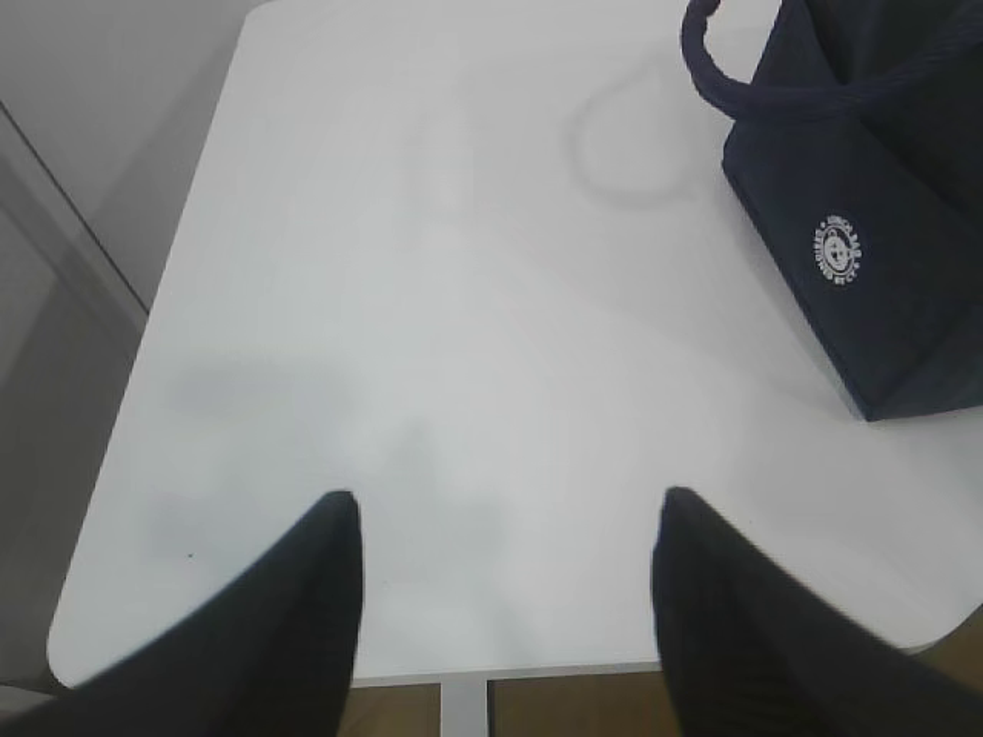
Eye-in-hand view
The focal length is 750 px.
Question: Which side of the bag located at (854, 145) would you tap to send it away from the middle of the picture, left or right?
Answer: Left

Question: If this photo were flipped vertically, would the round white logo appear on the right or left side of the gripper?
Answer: Right

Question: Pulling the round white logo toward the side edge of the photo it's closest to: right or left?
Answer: Right

